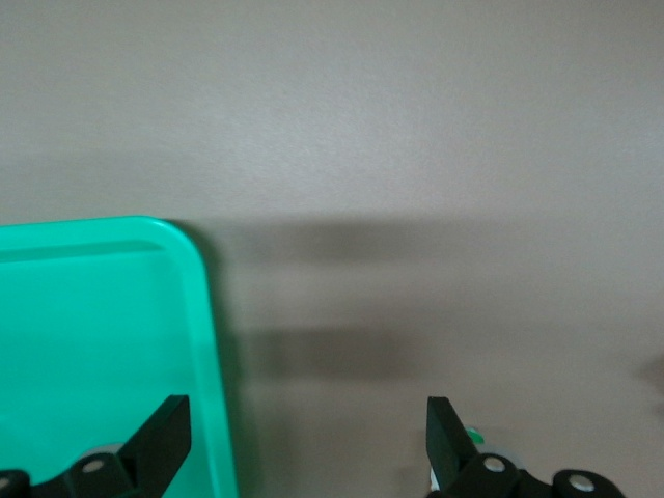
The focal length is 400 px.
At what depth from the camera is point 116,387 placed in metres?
0.282

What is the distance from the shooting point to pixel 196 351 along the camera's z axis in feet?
0.807

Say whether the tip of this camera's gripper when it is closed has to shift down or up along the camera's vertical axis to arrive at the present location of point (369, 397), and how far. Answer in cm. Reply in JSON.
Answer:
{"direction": "down", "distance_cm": 4.1}

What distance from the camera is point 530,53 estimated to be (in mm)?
248

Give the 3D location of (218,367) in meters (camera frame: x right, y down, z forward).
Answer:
(-0.072, 0.071, 0.248)

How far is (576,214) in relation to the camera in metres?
0.266

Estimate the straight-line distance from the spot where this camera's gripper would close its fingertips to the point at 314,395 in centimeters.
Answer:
12.7

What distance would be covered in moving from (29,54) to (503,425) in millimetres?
400

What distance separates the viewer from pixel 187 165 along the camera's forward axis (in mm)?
257

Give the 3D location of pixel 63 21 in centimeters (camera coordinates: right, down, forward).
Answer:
(-16.5, -14.1, 24.2)

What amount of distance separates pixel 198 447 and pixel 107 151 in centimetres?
21.4

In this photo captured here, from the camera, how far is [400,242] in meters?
0.268

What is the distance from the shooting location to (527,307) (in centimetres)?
27.6

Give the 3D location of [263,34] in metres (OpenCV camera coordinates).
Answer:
(-0.044, -0.134, 0.245)

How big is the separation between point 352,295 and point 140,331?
0.148 metres

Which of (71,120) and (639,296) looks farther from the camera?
(639,296)

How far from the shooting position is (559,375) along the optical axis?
285mm

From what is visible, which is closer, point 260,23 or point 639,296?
point 260,23

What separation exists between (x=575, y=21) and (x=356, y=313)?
229 millimetres

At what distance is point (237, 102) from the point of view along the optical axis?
0.825 feet

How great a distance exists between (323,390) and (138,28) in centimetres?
26.3

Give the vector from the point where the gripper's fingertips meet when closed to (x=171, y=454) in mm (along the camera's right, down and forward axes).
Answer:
(-44, 5, -31)

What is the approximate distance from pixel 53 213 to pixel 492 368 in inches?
12.47

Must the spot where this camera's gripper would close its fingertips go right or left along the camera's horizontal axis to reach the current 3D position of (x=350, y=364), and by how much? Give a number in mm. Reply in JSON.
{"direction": "right", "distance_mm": 21}
